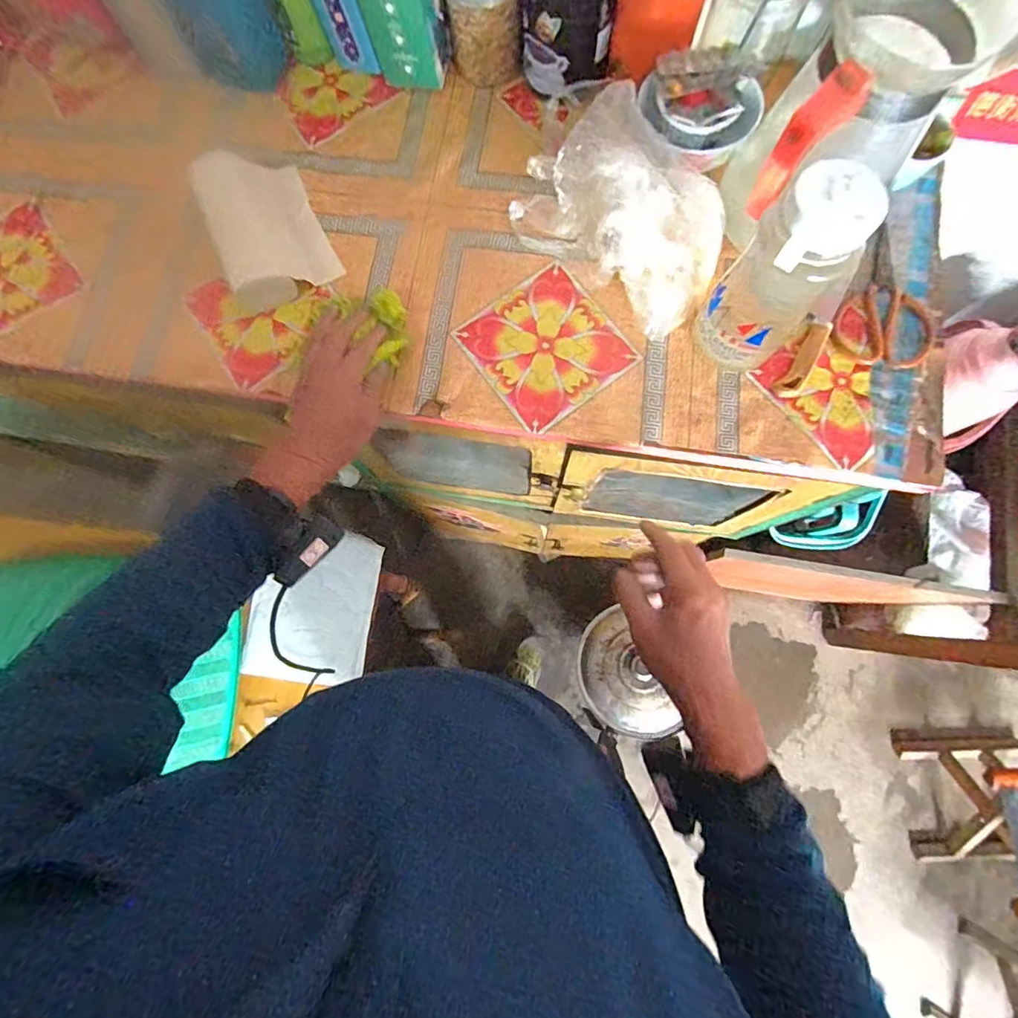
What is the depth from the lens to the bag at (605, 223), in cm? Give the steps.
Edge pixels: (529, 159), (685, 320)
True size parallel to the image plane: about 23.3 cm
Size in the image = sqrt((685 - 529)^2 + (320 - 159)^2) = 224 px
Focal length: about 510 px
Distance = focal length * true size / size in the image = 510 * 23.3 / 224 = 53.0 cm
